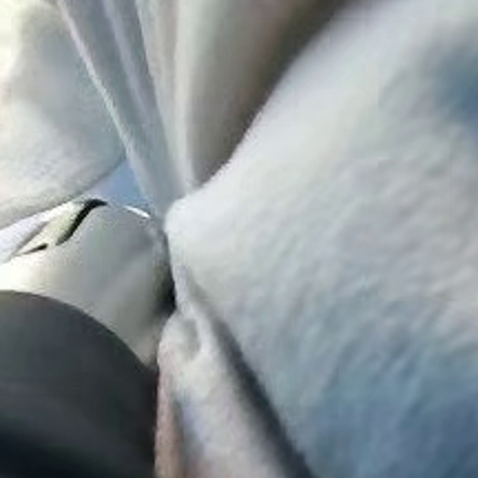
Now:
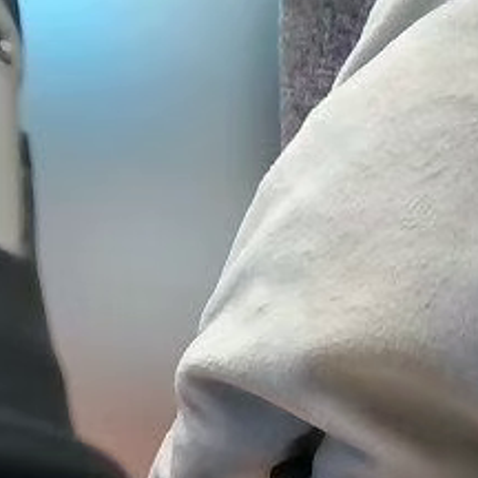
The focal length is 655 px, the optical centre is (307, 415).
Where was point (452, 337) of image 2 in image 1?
moved
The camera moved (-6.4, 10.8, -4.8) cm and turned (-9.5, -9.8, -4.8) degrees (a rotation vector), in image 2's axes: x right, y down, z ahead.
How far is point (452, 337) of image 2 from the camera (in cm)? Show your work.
Same point in image 1: it moved, so can't triangulate
Estimated depth ≈ 10.6 cm
